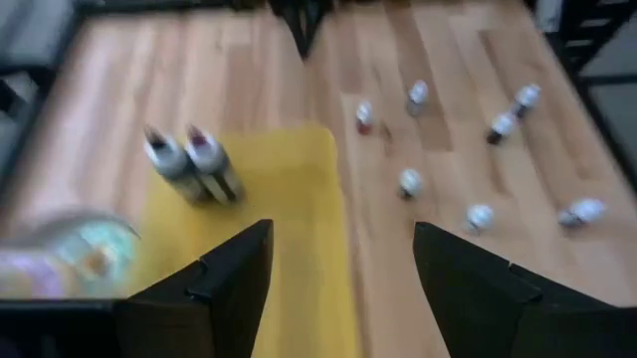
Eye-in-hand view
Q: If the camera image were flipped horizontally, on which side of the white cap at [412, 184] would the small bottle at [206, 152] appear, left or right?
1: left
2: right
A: 2
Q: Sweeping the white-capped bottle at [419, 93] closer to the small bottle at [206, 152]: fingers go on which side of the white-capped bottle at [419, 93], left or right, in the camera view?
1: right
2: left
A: 1
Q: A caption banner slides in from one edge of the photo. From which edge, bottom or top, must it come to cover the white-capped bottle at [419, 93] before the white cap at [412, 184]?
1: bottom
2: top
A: 2
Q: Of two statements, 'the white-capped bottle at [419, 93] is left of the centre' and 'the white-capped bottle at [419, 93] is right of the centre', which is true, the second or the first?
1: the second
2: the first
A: 1
